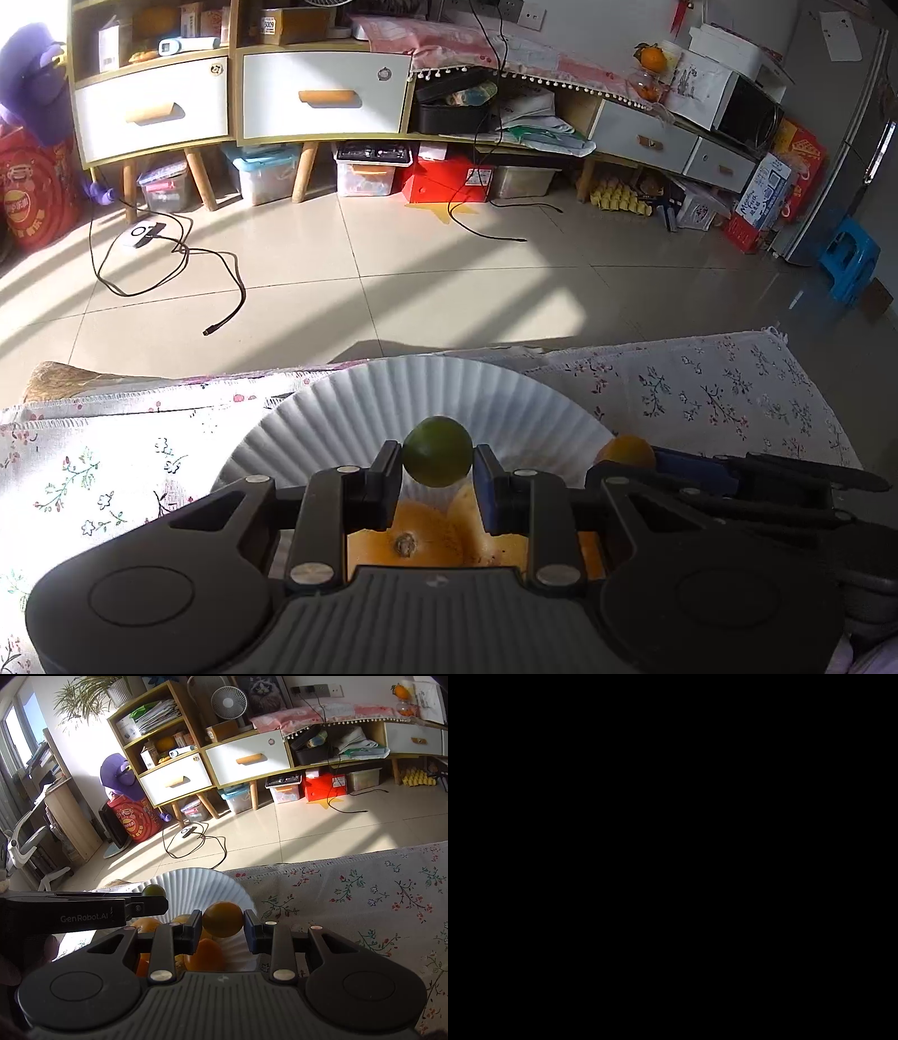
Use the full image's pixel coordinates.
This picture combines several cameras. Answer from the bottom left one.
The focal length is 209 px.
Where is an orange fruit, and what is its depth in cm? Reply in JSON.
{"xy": [222, 918], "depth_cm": 13.2}
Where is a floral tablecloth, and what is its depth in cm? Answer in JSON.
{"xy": [364, 900], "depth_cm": 17.7}
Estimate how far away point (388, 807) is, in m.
0.699
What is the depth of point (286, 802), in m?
1.010
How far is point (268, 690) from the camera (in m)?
0.782
